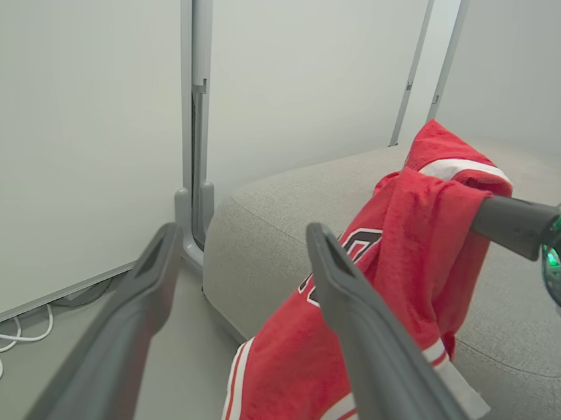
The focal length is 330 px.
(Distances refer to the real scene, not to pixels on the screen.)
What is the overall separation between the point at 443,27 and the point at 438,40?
0.159ft

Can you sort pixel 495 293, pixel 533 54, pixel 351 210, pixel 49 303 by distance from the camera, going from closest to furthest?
pixel 495 293 < pixel 351 210 < pixel 49 303 < pixel 533 54

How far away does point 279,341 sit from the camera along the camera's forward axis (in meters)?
0.213

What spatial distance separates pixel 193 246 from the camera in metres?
0.865

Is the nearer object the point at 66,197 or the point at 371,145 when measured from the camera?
the point at 66,197

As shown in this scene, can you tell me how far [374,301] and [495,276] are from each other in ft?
1.310

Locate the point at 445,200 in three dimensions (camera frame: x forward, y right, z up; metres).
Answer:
(0.176, 0.087, 0.005)

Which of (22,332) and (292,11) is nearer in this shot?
(22,332)

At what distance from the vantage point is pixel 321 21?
92.3 centimetres

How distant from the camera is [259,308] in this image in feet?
1.666

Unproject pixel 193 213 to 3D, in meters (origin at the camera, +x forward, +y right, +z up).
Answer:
(0.872, -0.236, -0.010)

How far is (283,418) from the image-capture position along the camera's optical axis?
0.705ft

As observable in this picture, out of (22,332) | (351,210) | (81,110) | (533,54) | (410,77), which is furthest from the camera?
(410,77)

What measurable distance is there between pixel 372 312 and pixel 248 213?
0.468 metres

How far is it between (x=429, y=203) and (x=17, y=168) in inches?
24.96

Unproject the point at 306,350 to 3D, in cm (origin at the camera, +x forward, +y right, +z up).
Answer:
(20.1, 1.6, -8.7)

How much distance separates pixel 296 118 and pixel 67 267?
29.29 inches

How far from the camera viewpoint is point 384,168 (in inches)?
26.80

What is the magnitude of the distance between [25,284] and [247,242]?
46.9cm

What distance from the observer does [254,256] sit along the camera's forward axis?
49.9cm

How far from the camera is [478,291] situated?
368 millimetres

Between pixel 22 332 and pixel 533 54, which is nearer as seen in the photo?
pixel 22 332

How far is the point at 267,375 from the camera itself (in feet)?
0.705
